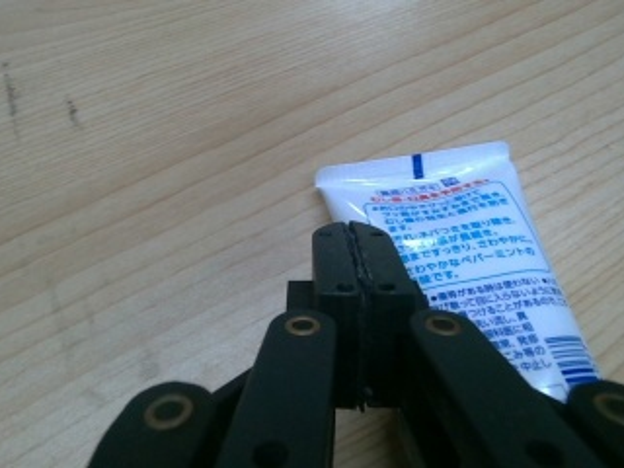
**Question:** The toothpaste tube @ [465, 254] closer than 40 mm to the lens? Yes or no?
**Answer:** No.

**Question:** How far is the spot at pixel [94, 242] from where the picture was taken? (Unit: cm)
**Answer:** Roughly 13.3 cm from the viewpoint.

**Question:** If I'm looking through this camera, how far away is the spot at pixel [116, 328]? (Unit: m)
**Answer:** Its depth is about 0.122 m.

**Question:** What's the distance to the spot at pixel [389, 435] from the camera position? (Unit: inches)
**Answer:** About 4.2 in.

